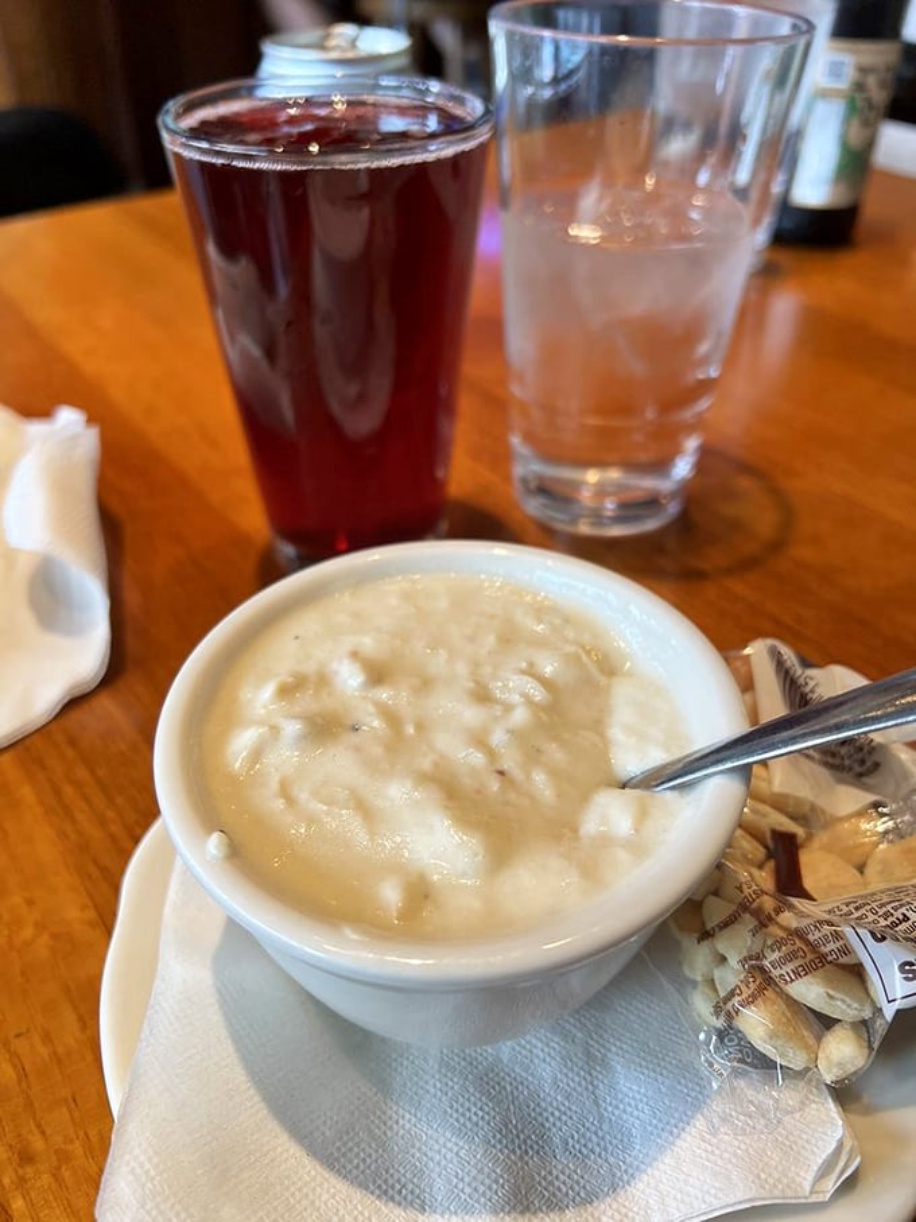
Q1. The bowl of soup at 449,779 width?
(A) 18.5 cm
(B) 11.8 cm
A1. B

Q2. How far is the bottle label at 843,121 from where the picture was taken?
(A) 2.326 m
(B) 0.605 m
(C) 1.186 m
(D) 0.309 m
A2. B

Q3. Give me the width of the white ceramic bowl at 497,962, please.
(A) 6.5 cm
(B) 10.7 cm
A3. B

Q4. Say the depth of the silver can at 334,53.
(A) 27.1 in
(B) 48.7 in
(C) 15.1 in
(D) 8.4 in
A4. A

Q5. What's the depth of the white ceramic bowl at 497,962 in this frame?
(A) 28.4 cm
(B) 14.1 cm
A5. A

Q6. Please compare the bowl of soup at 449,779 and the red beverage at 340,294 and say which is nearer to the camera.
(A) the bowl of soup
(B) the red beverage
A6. A

